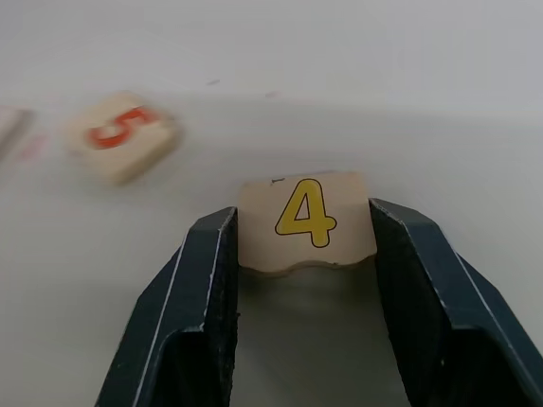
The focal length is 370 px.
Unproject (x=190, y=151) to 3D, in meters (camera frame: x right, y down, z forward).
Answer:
(-0.027, -0.017, 0.122)

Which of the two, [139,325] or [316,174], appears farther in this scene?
[316,174]

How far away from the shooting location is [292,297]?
9.4 cm

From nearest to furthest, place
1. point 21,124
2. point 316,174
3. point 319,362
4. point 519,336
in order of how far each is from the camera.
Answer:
point 519,336 < point 319,362 < point 316,174 < point 21,124

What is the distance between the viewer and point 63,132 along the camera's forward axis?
0.131 metres

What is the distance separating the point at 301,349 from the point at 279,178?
0.162 ft

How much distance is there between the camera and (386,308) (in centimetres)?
8.7

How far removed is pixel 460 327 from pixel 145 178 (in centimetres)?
9.6

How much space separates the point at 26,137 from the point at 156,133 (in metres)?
0.051

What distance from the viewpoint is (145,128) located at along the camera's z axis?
124 millimetres

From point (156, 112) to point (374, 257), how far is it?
0.292 ft

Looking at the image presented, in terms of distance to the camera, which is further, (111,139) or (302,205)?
(111,139)

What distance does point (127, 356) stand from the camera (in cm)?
5.5

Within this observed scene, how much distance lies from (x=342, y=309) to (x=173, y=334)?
0.157 feet

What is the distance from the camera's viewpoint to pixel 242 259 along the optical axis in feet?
0.304

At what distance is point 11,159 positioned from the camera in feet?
0.411

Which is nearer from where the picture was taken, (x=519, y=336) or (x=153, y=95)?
(x=519, y=336)

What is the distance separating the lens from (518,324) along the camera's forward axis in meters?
0.059

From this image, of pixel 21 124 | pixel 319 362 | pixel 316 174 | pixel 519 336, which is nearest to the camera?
pixel 519 336

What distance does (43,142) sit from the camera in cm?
12.9

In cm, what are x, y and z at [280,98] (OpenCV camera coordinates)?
(0.3, -3.7, 13.2)

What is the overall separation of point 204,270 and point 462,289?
44 millimetres

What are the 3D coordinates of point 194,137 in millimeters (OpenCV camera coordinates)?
(-26, -22, 125)
